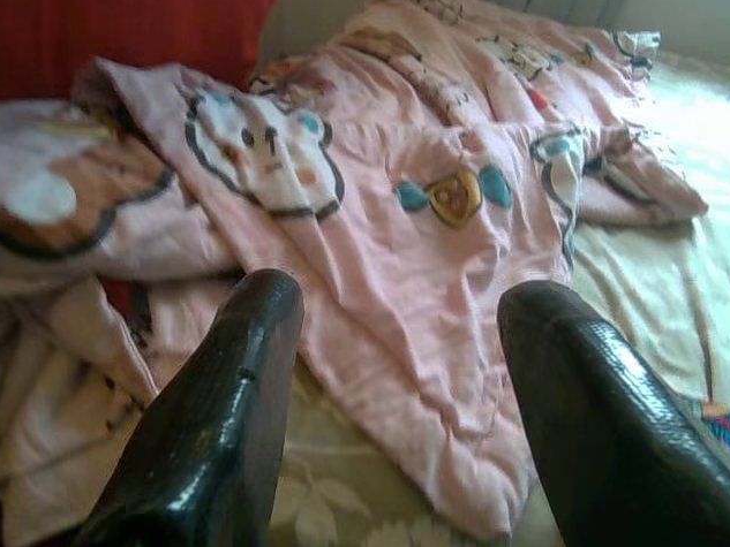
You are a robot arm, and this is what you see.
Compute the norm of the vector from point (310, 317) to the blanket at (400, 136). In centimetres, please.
30.1
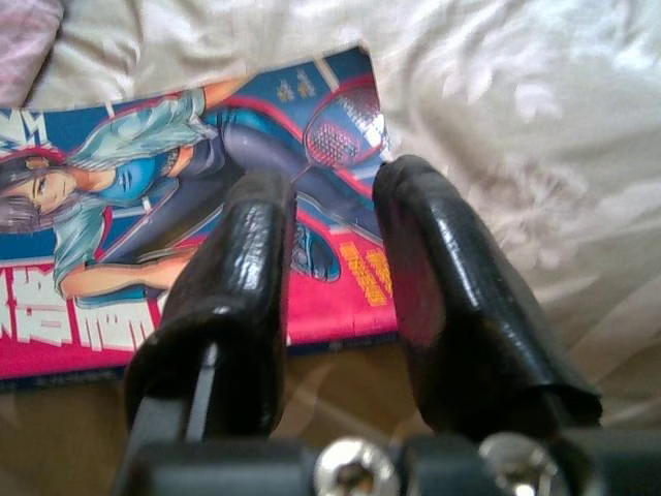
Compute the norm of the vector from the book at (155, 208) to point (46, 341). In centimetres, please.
6.7
